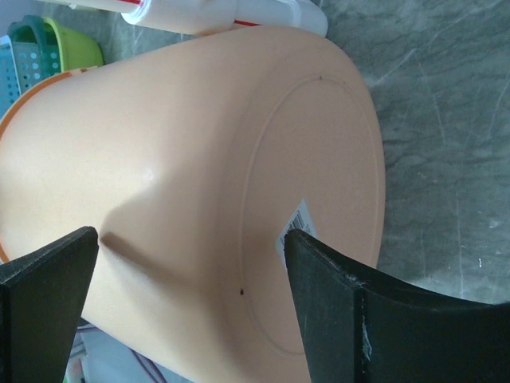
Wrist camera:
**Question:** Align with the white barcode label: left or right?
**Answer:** It's right for the white barcode label.

